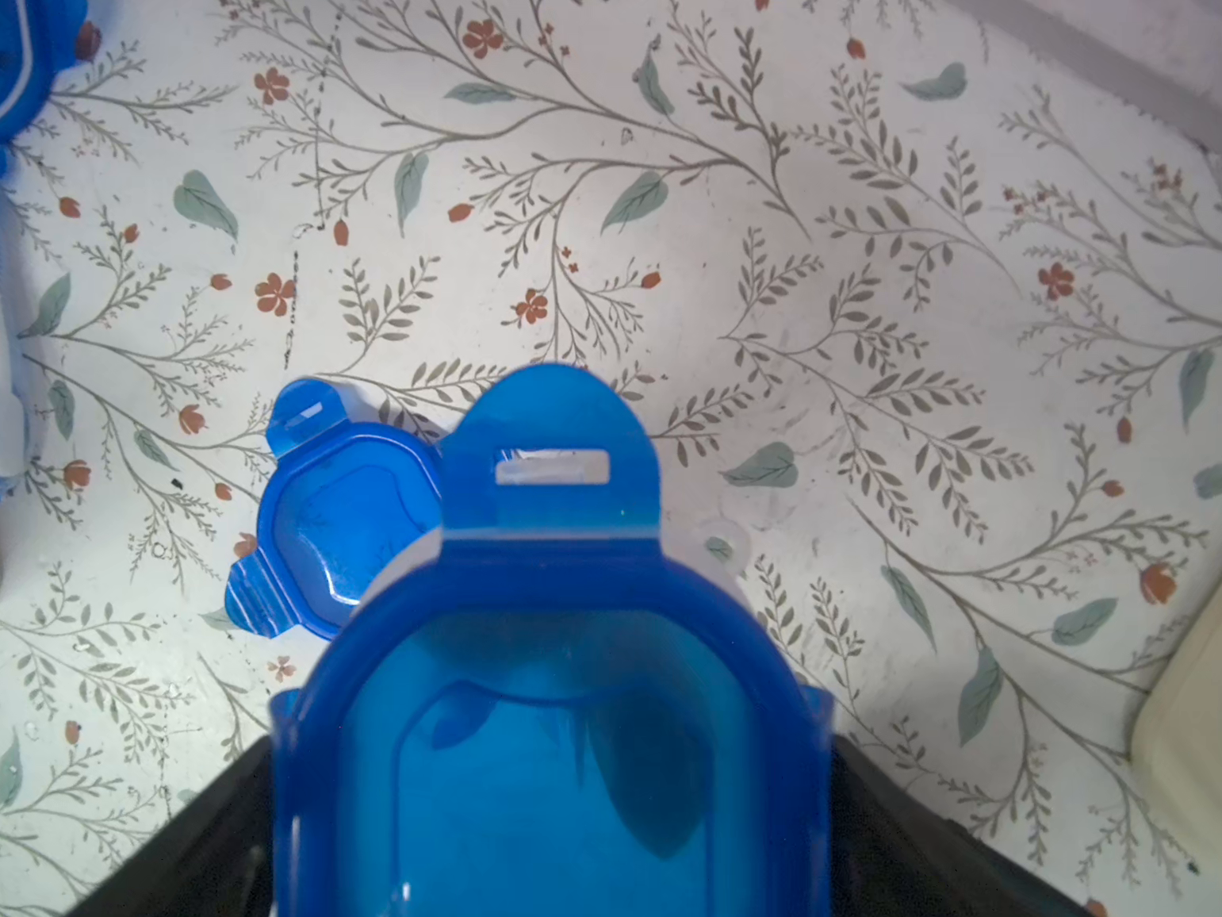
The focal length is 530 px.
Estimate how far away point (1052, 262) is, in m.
0.226
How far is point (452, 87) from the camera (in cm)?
22.5
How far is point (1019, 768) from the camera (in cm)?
22.8
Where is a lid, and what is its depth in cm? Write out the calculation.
Location: (349, 497)
Edge pixels: (262, 500), (414, 540)
Size in pixels = sqrt((414 - 262)**2 + (540 - 500)**2) = 157 px
Physical size ~ 6.5 cm
Depth = focal length * physical size / size in pixels = 530 * 6.5 / 157 = 21.9 cm
